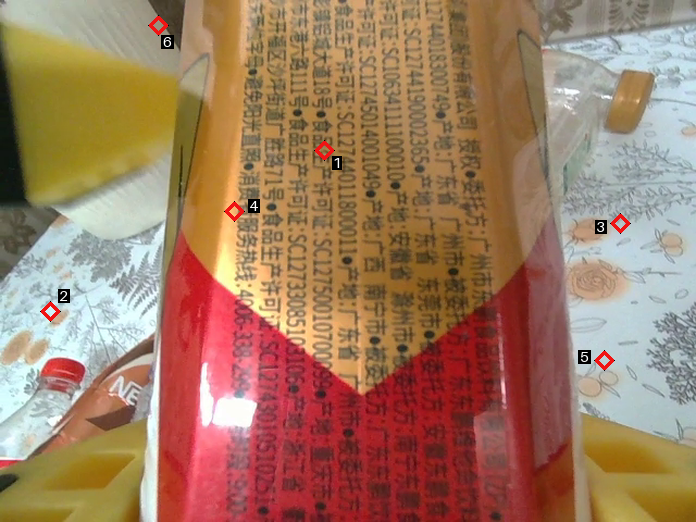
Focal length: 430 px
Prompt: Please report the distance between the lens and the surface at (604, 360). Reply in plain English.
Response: Relative to the camera, the surface at (604, 360) sits at a depth of 22.9 centimetres.

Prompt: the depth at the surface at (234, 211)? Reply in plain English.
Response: Looking through the camera, the surface at (234, 211) is about 5.2 centimetres away.

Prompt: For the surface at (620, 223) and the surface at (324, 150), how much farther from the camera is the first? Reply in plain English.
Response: The camera's distance to the surface at (620, 223) is greater than its distance to the surface at (324, 150) by 21.7 centimetres.

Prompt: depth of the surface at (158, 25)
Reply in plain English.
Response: The distance between the lens and the surface at (158, 25) is 43.8 centimetres.

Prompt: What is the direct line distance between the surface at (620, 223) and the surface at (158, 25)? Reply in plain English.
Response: Straight-line distance, the surface at (620, 223) to the surface at (158, 25): 46.6 centimetres.

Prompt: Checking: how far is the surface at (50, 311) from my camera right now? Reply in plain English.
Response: In this image, the depth of the surface at (50, 311) is roughly 46.5 centimetres.

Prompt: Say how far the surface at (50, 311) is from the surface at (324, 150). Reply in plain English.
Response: Taking depth into account, the surface at (50, 311) and the surface at (324, 150) are 53.1 centimetres apart.

